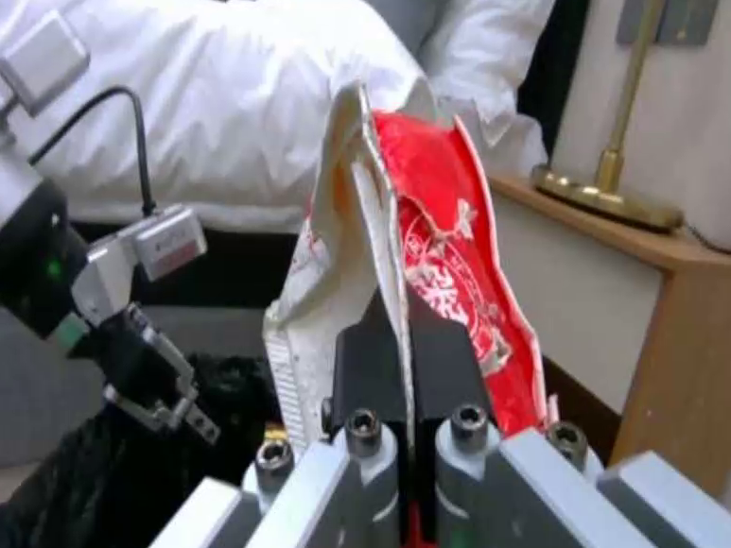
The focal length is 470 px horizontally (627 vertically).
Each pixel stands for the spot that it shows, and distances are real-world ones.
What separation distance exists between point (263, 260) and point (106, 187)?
26.8 centimetres

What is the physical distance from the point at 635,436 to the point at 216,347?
0.647m

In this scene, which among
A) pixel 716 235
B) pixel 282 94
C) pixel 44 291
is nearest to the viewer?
pixel 44 291

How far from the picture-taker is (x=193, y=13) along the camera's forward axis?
0.648 m

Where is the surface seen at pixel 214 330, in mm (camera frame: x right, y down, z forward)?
(-263, 73, 807)

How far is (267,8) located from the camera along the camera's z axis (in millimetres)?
770

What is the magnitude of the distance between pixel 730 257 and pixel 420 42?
620 millimetres

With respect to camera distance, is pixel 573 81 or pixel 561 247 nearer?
pixel 561 247

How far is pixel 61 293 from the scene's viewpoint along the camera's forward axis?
0.288 m

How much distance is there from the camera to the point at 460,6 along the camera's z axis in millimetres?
1002

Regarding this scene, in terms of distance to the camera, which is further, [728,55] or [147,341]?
[728,55]

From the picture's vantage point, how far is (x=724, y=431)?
71.3 cm

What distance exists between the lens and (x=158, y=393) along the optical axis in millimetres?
317

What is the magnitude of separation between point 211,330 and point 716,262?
744 mm

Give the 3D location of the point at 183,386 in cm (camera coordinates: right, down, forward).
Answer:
(-12.7, 5.9, 32.5)

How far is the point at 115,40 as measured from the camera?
1.934 feet

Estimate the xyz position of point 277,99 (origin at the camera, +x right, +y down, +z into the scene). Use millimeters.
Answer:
(-132, -196, 691)

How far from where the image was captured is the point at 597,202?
0.670 metres

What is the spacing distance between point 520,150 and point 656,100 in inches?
10.19

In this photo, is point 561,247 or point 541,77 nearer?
point 561,247

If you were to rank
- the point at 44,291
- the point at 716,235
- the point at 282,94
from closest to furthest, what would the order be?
the point at 44,291
the point at 282,94
the point at 716,235

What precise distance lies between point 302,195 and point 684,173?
2.252 ft

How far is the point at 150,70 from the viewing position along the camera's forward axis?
60.9 centimetres
